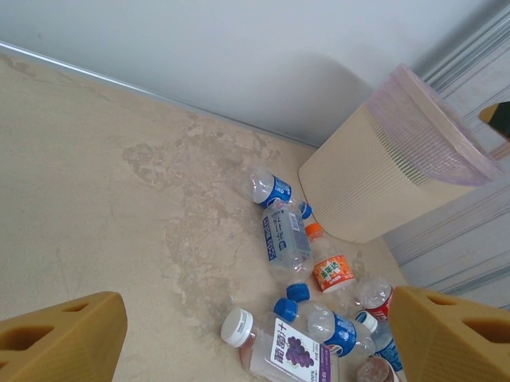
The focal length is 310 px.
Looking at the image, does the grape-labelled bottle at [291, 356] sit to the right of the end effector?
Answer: yes
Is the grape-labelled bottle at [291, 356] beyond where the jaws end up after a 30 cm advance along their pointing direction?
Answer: no
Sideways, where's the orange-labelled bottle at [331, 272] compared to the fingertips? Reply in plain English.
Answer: 12.4 cm right to line up with the orange-labelled bottle at [331, 272].
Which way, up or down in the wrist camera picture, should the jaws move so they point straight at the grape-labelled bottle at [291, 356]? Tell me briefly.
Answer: Needs to go down.
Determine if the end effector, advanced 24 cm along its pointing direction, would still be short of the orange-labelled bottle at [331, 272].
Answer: yes
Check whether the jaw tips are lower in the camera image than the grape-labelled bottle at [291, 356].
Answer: No.
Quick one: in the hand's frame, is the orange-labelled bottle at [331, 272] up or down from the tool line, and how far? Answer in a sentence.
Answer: For the arm to point straight at the orange-labelled bottle at [331, 272], its up/down shift in the gripper's own frame is 26.8 cm down.
